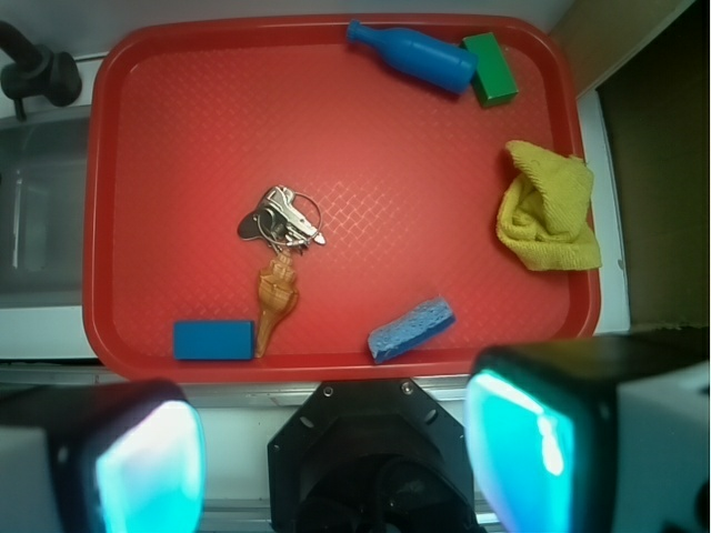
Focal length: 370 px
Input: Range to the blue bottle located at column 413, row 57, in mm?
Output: The depth is 299 millimetres.
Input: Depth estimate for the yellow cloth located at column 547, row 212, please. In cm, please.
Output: Estimated at 28.2 centimetres.
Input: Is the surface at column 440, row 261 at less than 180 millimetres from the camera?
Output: no
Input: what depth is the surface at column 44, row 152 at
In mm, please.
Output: Around 320 millimetres.
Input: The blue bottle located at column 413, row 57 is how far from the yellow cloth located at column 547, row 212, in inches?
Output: It comes to 6.6 inches.
